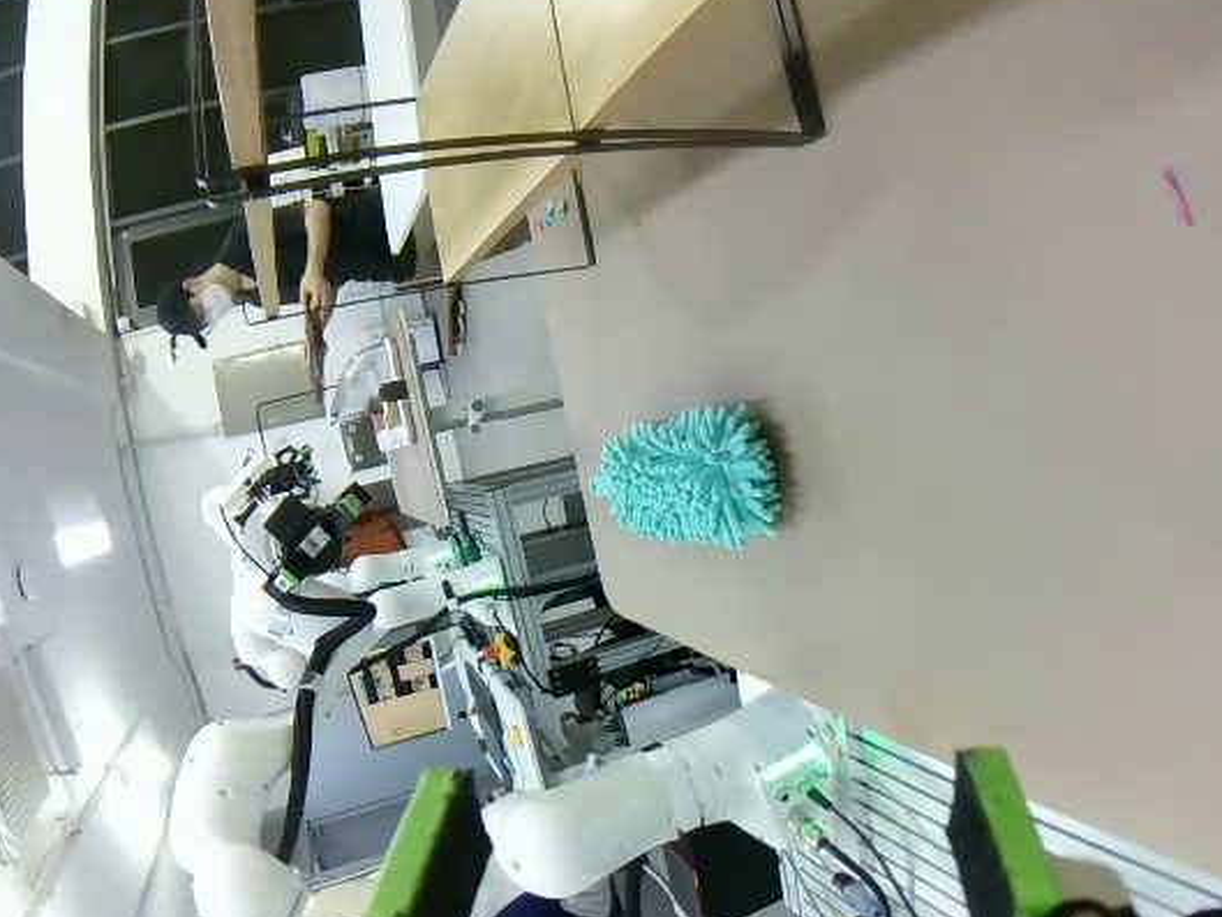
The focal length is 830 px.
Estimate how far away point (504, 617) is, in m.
2.34
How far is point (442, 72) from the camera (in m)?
0.63
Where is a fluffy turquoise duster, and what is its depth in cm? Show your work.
Pixel: (689, 476)
Edges: (672, 419), (692, 540)
Span in the image = sqrt((692 - 672)^2 + (540 - 419)^2) = 123 px
Physical span ≈ 10.1 cm
Distance = focal length * physical span / span in the image = 830 * 10.1 / 123 = 68.2 cm
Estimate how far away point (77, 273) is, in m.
4.38
